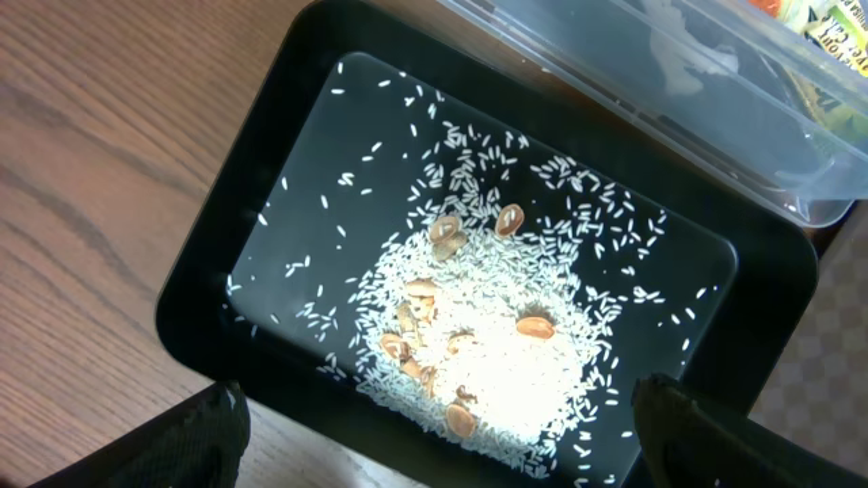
Operator: Needed: the hand-frame displacement taking the fingertips to the black tray at pixel (345, 27). (Unit: cm) Just the number. Use signs: + is left and up and forward.
Robot: [4.6, 7.3, 17.5]
